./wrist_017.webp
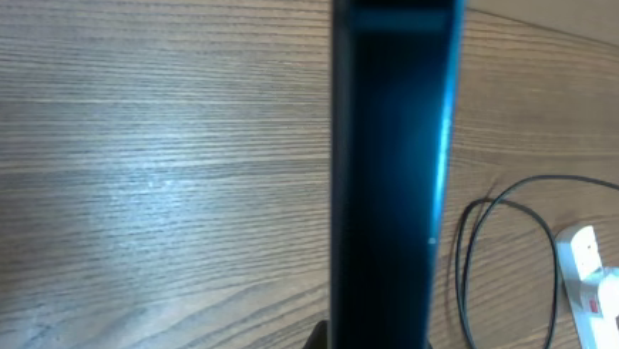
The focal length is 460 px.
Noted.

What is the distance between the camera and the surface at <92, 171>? Maybe 30.3 centimeters.
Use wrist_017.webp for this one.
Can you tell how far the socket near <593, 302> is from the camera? Approximately 52.3 centimeters.
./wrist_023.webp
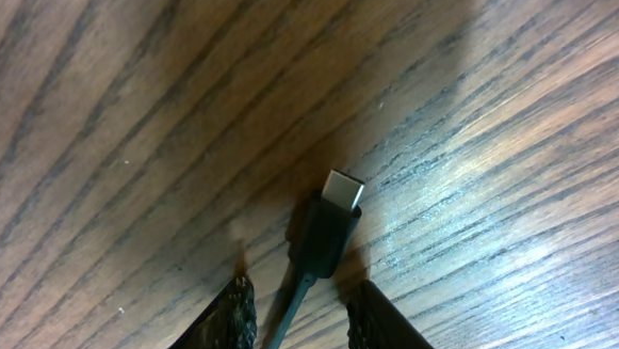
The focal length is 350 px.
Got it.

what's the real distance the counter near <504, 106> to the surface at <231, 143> About 6.0 centimeters, straight-line.
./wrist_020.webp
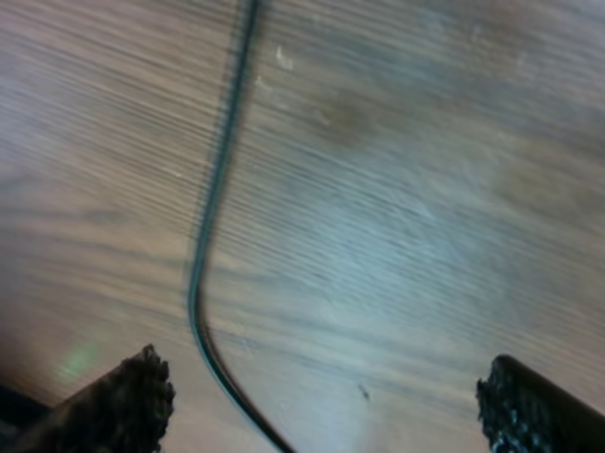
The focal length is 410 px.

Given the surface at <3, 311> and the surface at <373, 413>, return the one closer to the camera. The nearer one is the surface at <373, 413>.
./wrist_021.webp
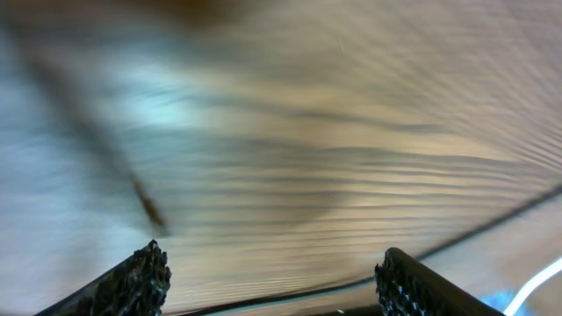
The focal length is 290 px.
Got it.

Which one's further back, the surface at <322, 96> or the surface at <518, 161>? The surface at <518, 161>, I'd say.
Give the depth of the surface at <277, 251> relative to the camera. Approximately 14.1 centimeters.
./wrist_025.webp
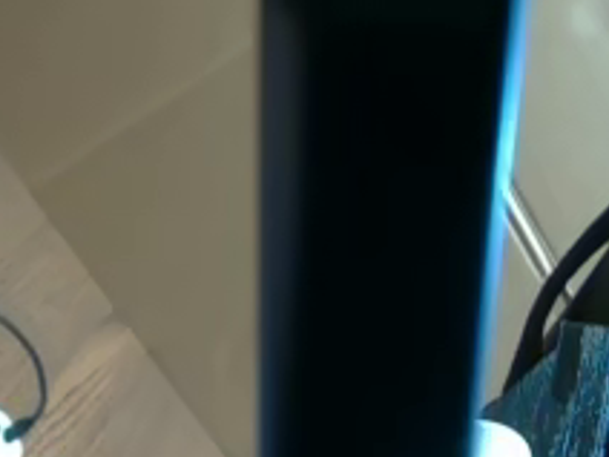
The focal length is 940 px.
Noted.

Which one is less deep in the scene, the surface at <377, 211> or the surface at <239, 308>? The closer one is the surface at <377, 211>.
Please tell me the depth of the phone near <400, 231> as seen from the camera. I'd estimate 4.7 centimeters.
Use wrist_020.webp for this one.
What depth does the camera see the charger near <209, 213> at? That's 15.8 centimeters.
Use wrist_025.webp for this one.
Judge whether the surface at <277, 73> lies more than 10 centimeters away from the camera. nope
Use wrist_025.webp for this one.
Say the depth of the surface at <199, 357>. Looks like 107.0 centimeters.
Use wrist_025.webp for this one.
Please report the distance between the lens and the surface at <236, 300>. Around 105.2 centimeters.
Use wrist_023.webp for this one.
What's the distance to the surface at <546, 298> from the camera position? 10.0 centimeters, roughly.
